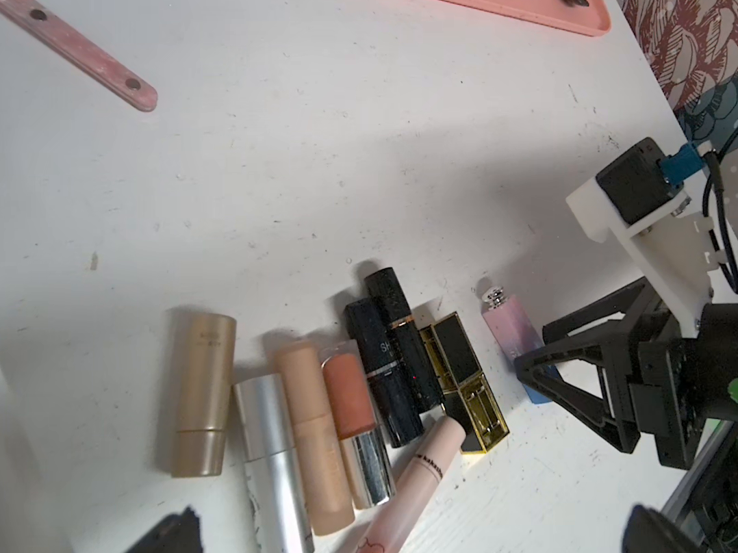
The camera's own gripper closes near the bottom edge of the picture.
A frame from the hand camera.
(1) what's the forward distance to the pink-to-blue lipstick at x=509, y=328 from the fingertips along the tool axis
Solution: 20.7 cm
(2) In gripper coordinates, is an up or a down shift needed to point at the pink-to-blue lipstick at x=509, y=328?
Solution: down
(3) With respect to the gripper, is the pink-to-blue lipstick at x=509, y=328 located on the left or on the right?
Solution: right
